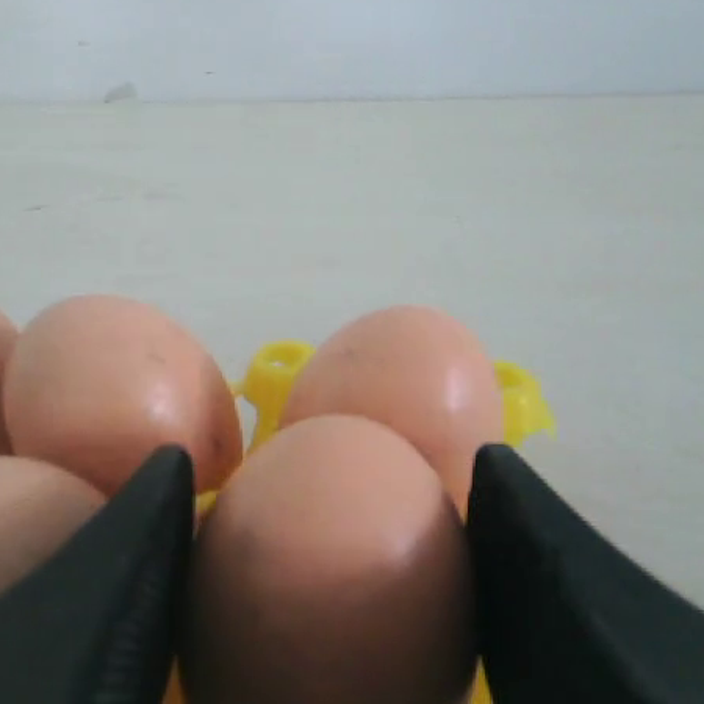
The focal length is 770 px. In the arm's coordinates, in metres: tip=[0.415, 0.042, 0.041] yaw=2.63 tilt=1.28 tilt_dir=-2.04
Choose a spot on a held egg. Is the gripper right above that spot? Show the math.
Held egg: pixel (329, 581)
Spot straight below the gripper: (335, 503)
Gap right in the image: about 0.001 m
Gap up in the image: about -0.024 m
Image right, in the arm's axes = (cos(yaw), sin(yaw)) = (cos(2.63), sin(2.63)) = (-0.872, 0.490)
Image up, in the arm's axes = (-sin(yaw), cos(yaw)) = (-0.490, -0.872)
Move = gap right * image right + gap up * image up = 0.001 * (-0.872, 0.490) + (-0.024) * (-0.490, -0.872) = (0.011, 0.021) m
Target = tip + move = (0.415, 0.042) + (0.011, 0.021) = (0.426, 0.063) m
Distance to move = sqrt(0.011^2 + 0.021^2) = 0.024 m
Lined up (within 0.02 m)? 0.024 >= 0.02, so no
